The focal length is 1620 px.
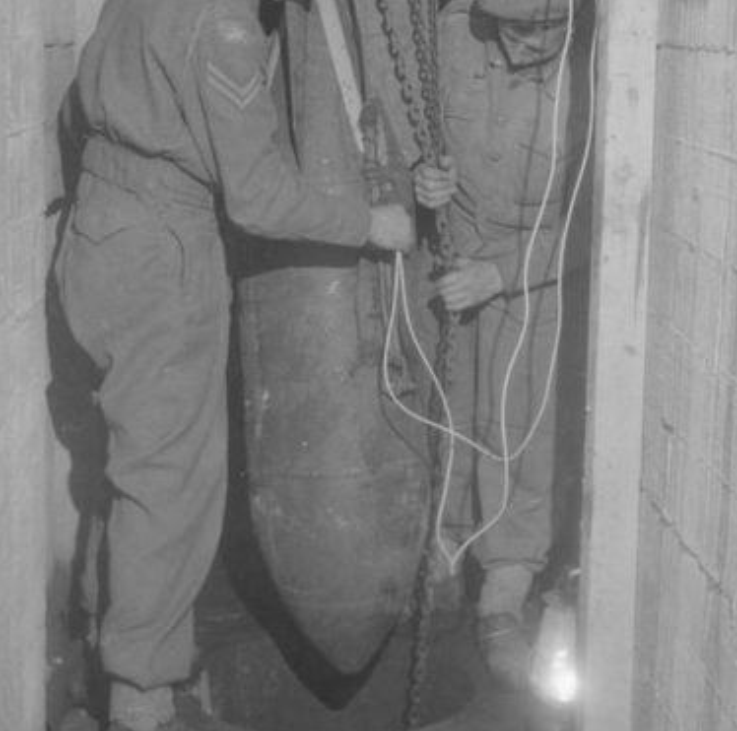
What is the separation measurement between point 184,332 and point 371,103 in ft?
2.85

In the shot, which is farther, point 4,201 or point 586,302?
point 586,302

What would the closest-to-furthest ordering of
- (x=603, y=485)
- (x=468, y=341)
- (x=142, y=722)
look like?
(x=603, y=485)
(x=142, y=722)
(x=468, y=341)

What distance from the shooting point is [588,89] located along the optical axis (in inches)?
154

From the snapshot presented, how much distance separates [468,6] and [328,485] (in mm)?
1431

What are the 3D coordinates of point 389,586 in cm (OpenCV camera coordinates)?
(6, 59, 434)

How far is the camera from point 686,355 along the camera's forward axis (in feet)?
9.62

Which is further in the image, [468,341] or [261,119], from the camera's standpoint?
[468,341]

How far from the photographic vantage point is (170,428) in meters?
3.83

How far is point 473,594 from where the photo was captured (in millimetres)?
5030

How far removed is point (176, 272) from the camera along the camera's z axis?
382 centimetres

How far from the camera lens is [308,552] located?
14.1 feet

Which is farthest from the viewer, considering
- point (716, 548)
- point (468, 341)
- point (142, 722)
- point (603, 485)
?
point (468, 341)

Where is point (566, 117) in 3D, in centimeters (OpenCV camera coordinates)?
(52, -65, 421)

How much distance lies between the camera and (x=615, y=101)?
3.17 metres

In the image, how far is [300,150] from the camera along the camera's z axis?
426 cm

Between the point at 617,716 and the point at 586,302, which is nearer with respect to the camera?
the point at 617,716

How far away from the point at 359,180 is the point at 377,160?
0.08m

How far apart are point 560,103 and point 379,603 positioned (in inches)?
55.6

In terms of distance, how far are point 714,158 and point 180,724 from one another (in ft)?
6.75

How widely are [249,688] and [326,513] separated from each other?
2.29 ft

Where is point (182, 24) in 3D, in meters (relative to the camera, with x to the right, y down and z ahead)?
(-0.42, -0.78, 3.66)

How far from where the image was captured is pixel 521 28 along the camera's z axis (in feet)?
14.0
